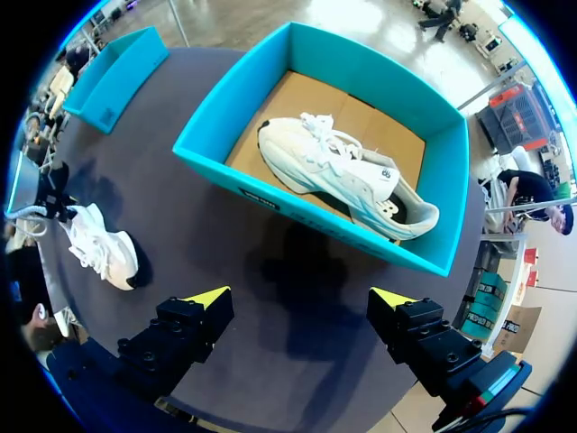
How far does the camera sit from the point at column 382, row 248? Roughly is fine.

19 cm.

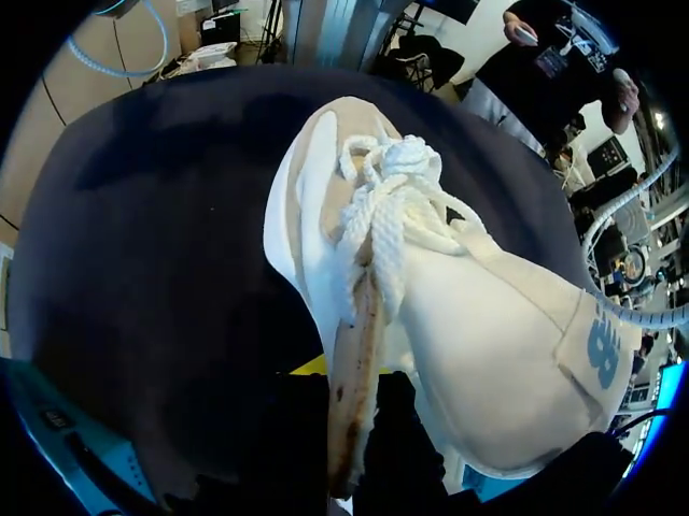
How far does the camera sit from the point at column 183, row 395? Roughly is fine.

15 cm.

